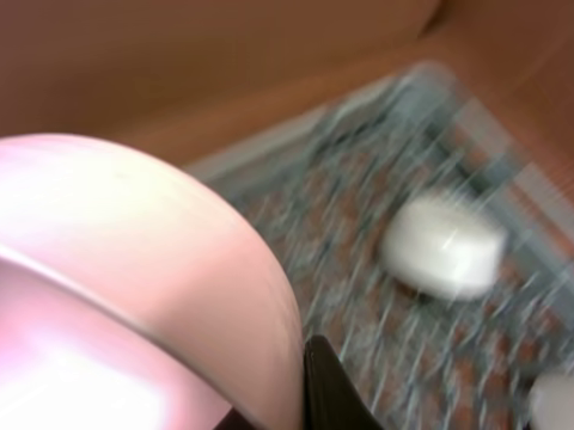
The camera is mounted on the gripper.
Find the distance between pixel <69, 399> and the camera. Use cm.
=> 11.8 cm.
What margin of depth does pixel <157, 116> have over pixel <123, 255>? Use cm.
=> 43.1 cm.
Estimate how far from the lens pixel <516, 146> is. Use cm.
=> 54.4 cm.
